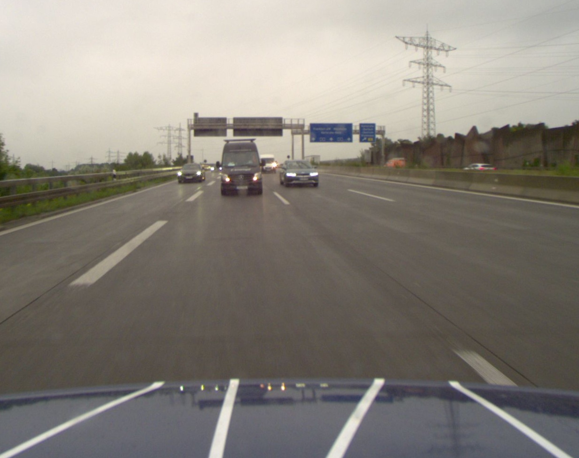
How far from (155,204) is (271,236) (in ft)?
28.2

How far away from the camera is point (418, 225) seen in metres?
11.2

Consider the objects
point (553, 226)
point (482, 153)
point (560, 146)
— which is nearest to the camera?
point (553, 226)

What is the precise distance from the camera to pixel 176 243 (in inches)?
346

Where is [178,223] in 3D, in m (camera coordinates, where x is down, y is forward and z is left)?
(-0.16, 11.57, 3.15)

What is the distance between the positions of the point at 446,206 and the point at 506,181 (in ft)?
14.7

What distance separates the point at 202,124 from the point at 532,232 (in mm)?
70096

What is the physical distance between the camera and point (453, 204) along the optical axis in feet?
50.9

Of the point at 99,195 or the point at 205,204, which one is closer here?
the point at 205,204

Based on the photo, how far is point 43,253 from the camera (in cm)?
792

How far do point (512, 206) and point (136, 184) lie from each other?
1985 cm

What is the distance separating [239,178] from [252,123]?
186 feet

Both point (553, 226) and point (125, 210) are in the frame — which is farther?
point (125, 210)

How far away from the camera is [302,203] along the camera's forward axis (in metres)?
16.4

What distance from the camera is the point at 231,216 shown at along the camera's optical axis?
43.0 ft

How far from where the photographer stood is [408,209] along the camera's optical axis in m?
14.3

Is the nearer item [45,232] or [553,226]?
[45,232]

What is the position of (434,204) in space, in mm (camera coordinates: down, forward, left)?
(-957, 15817, -4907)

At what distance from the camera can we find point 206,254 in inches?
305

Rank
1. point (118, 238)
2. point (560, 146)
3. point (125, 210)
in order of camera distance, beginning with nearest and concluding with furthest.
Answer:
point (118, 238) → point (125, 210) → point (560, 146)

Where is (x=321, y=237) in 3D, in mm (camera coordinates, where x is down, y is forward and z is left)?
(137, 9621, -600)

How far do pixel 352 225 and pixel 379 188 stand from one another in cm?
1285

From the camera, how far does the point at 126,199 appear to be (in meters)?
18.9
